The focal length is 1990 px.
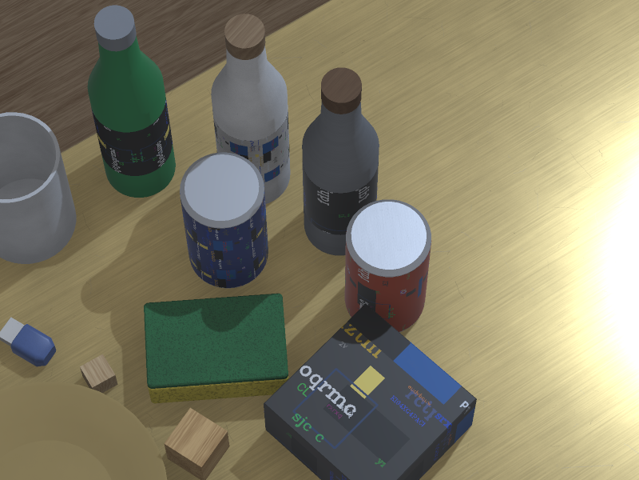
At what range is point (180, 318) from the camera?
1.593 meters

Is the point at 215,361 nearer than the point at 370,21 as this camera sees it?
Yes

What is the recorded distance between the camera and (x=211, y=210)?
1542 mm

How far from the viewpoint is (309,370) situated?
1.551 meters

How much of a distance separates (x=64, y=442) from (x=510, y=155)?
0.448 meters

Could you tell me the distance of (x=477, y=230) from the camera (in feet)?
5.475

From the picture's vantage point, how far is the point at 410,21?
69.19 inches

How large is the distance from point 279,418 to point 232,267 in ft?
0.463

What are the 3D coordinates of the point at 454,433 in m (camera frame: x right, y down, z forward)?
(0.105, 0.151, 1.560)

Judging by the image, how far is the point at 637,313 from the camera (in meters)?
1.636

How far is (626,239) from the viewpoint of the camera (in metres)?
1.665

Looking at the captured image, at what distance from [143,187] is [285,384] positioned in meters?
0.231

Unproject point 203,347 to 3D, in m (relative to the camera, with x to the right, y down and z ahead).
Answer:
(-0.092, 0.085, 1.582)

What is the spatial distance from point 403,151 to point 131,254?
248 mm

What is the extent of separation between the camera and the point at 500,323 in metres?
1.632

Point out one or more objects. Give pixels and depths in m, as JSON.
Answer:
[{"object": "bottle", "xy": [252, 106], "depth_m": 1.541}, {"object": "box", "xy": [369, 406], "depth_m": 1.538}]

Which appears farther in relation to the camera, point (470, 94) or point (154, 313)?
point (470, 94)
